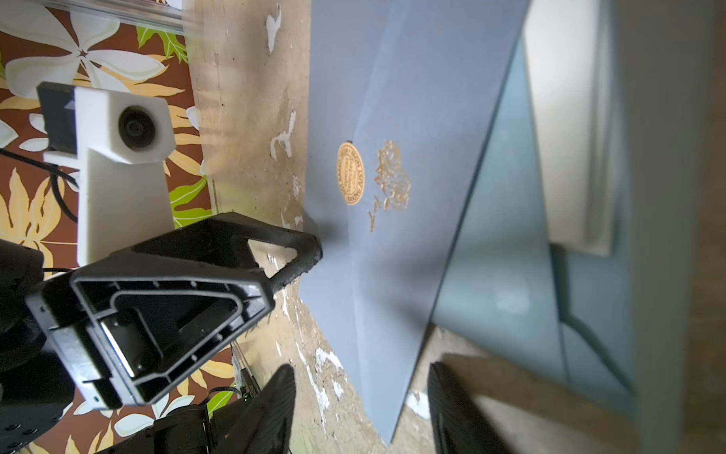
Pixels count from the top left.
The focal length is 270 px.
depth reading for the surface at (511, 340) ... 7.2 centimetres
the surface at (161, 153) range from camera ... 14.6 centimetres
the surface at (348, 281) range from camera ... 14.0 centimetres
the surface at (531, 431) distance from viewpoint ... 7.1 centimetres
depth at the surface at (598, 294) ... 5.6 centimetres
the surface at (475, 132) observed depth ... 7.1 centimetres
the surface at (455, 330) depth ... 8.7 centimetres
